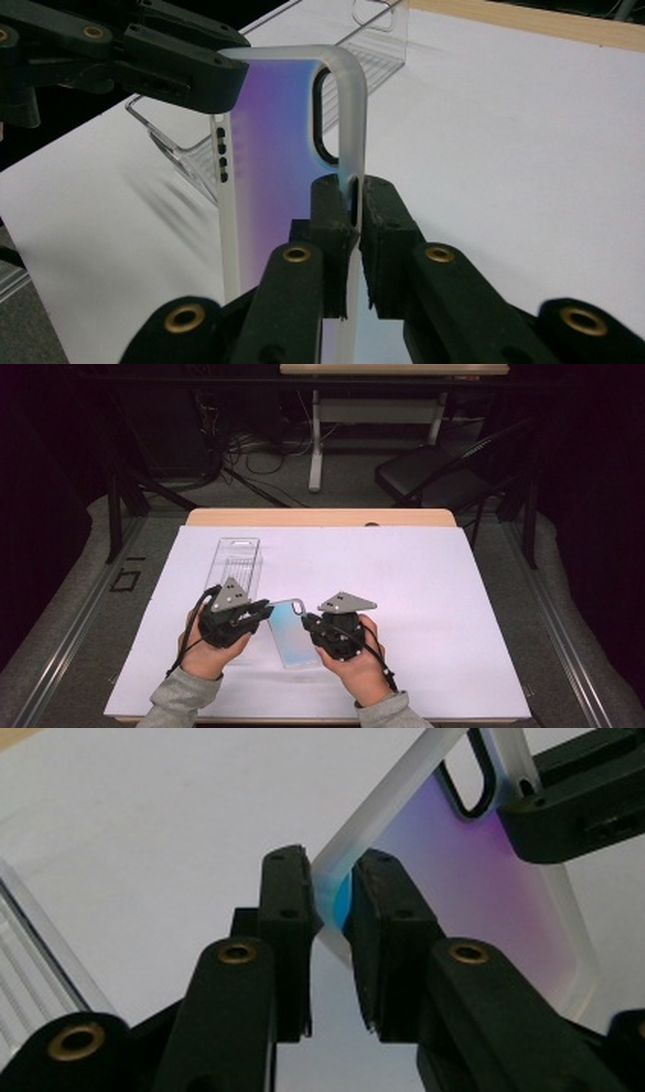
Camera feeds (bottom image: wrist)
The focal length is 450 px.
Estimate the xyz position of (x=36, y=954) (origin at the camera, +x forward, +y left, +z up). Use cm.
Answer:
(24.4, 15.9, -2.5)

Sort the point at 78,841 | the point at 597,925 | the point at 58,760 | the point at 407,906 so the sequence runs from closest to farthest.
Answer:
the point at 407,906
the point at 597,925
the point at 78,841
the point at 58,760

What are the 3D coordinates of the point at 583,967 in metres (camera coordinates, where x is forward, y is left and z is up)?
(0.183, -0.101, -0.022)

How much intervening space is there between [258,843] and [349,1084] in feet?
0.500

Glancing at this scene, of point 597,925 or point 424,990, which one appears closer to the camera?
point 424,990

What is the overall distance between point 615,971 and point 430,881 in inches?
7.22

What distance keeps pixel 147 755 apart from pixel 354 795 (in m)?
0.161

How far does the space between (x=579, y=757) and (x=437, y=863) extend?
56 mm

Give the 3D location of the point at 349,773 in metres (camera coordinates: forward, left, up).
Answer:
(0.321, -0.018, 0.098)

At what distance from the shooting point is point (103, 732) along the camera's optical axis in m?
0.346

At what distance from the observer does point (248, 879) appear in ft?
0.892

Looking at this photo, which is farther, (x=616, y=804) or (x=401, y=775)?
(x=616, y=804)

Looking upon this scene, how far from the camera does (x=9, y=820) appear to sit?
29.6 cm

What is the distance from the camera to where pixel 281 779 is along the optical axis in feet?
1.041

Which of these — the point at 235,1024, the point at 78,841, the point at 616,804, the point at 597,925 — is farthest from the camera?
the point at 78,841

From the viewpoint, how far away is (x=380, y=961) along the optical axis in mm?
81

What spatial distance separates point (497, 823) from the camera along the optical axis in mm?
128

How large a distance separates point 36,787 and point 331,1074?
0.288m

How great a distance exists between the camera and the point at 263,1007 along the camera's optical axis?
0.206ft

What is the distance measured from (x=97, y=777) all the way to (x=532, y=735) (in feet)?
1.070

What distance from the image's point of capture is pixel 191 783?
0.316 m

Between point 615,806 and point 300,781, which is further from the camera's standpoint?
point 300,781

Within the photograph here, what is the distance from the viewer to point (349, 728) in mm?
346
